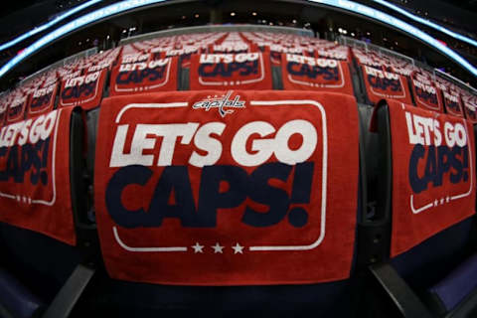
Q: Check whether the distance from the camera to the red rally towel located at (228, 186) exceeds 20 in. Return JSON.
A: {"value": false}
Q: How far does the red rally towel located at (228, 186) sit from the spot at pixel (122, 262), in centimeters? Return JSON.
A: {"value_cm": 23.0}
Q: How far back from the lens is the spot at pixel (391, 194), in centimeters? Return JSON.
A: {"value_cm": 42.3}
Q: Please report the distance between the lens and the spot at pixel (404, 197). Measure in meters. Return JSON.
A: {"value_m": 0.439}
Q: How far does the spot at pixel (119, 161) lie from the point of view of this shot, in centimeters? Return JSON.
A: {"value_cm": 41.1}
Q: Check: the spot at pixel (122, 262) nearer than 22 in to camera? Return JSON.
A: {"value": true}
